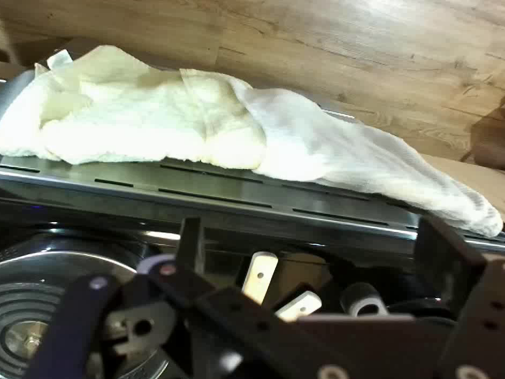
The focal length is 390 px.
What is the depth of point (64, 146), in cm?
38.1
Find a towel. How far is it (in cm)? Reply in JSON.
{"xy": [104, 110], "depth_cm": 43.2}
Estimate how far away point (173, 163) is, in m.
0.47
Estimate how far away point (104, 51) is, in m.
0.61
